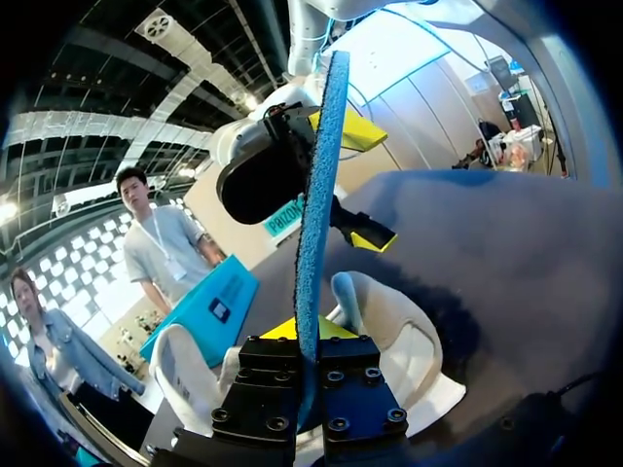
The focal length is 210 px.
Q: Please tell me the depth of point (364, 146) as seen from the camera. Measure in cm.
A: roughly 9.8 cm
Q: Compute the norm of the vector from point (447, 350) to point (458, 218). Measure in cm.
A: roughly 20.5 cm
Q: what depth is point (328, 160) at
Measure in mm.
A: roughly 62 mm
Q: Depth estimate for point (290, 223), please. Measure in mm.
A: roughly 1710 mm
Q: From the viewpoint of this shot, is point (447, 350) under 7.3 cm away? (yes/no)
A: no
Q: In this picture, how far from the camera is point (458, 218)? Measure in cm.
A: roughly 24.7 cm
